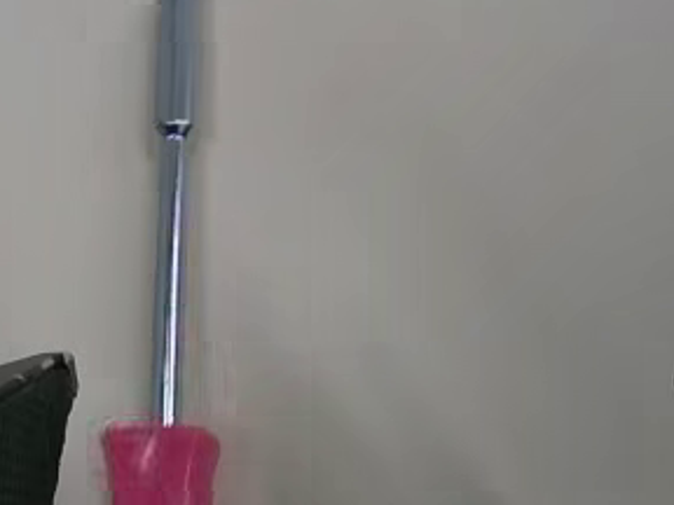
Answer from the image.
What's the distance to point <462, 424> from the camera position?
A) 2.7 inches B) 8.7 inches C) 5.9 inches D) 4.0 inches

C

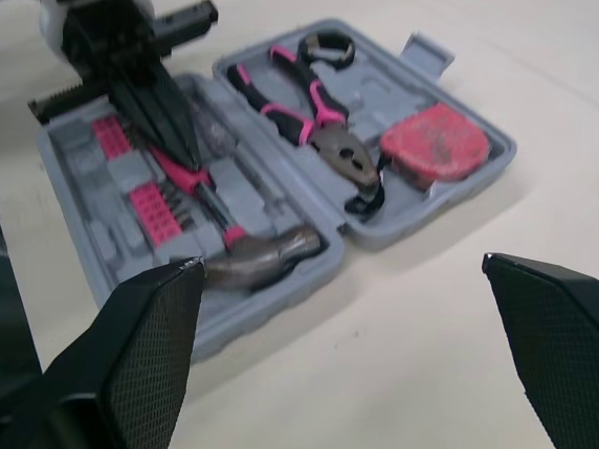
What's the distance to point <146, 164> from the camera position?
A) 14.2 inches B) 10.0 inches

B

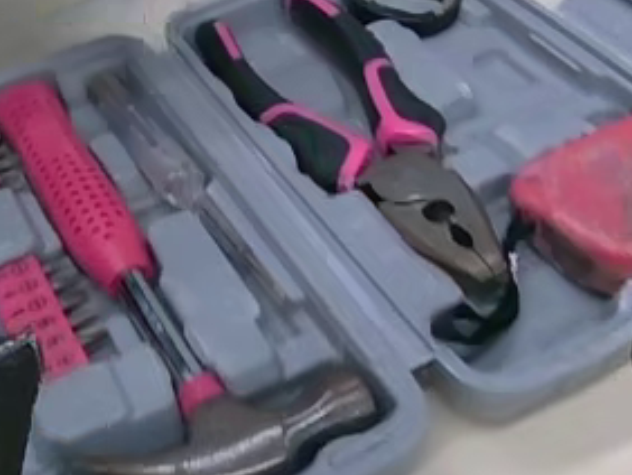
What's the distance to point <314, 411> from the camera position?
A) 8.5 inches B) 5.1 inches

A

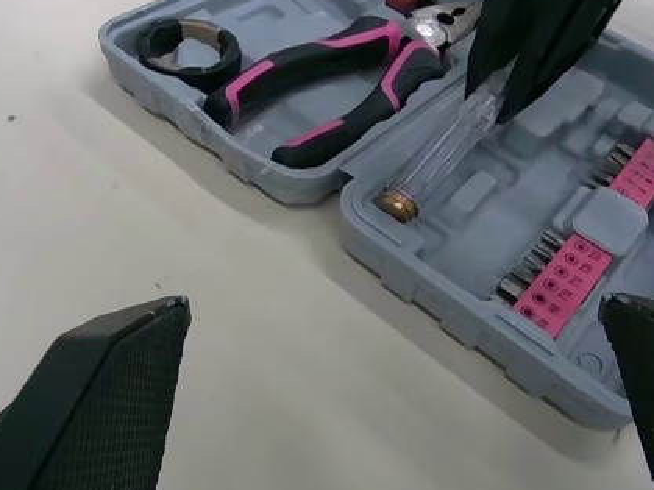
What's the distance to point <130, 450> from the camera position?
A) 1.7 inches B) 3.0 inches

B

